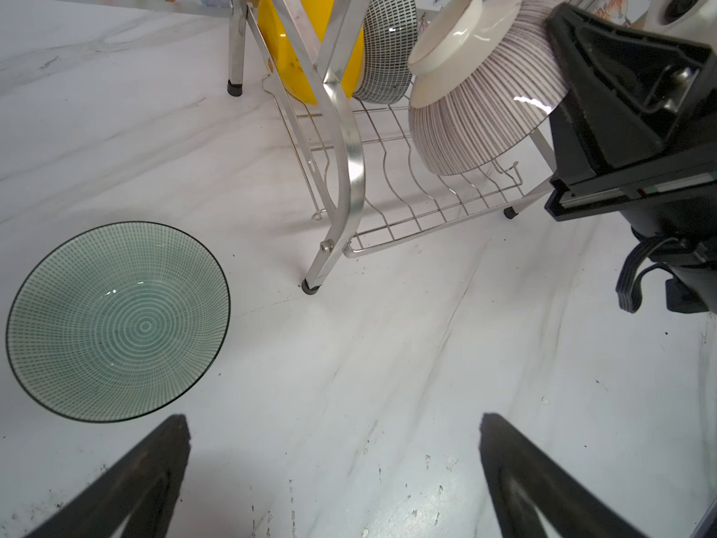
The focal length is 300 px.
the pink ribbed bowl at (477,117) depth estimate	17.3 cm.
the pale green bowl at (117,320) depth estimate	20.1 cm.
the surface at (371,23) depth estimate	24.5 cm.
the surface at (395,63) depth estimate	26.3 cm.
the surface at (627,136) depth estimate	15.4 cm.
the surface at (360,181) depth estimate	17.1 cm.
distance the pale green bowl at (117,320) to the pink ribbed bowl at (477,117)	26.5 cm.
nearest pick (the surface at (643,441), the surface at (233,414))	The surface at (233,414).
